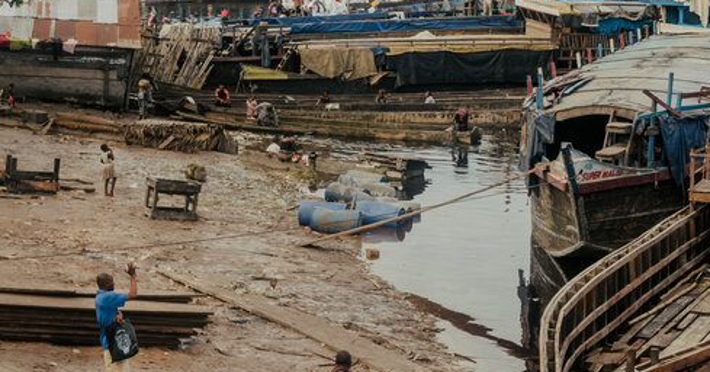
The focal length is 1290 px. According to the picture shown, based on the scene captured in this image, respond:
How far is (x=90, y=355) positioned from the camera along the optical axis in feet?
54.8

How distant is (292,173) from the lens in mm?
35097

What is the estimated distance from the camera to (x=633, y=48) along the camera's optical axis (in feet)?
105

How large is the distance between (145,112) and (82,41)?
9.95 ft

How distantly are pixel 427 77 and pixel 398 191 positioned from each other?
1319cm

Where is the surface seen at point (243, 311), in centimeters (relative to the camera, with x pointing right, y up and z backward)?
(-172, -195, -2032)

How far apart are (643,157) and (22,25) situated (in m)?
24.1

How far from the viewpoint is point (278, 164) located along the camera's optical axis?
3604cm

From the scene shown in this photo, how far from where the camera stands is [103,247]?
22.8 m

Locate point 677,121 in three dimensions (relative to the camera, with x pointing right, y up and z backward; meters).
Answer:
(6.03, 1.21, -23.63)

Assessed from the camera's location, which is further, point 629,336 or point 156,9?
point 156,9

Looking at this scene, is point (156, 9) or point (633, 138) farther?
point (156, 9)

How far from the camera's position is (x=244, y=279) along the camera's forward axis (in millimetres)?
22751

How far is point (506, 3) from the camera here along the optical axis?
213 ft

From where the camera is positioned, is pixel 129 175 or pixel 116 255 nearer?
pixel 116 255

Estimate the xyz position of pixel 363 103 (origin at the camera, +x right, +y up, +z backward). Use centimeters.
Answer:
(32, 288, -4519)

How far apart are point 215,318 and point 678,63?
1385cm

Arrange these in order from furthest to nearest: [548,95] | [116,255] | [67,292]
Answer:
[548,95]
[116,255]
[67,292]

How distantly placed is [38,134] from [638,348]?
22446mm

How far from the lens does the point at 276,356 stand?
18.4 meters

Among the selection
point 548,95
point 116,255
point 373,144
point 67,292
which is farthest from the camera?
point 373,144

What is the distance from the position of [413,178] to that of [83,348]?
22.3 meters

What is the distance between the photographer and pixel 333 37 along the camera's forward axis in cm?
5075
